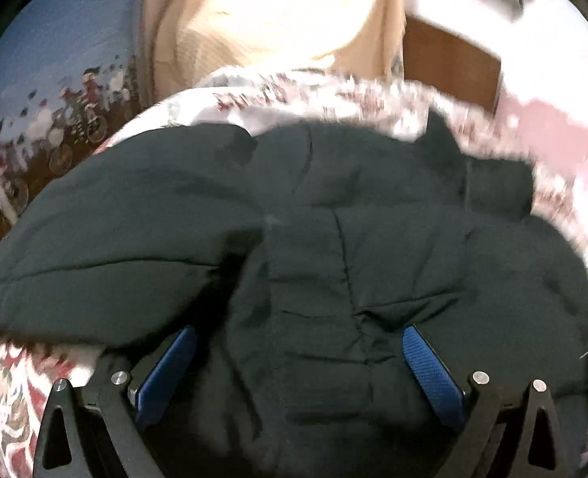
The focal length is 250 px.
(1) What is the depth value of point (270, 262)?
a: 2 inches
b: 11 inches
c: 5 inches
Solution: c
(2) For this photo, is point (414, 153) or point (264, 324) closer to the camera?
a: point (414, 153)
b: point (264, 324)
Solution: b
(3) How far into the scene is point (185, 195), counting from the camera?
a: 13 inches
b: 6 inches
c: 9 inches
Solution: b
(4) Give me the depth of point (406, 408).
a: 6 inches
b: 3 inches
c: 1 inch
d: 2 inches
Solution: b
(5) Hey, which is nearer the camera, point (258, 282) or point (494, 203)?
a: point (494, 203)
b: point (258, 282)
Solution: b
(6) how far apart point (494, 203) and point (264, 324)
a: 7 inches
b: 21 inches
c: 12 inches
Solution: c
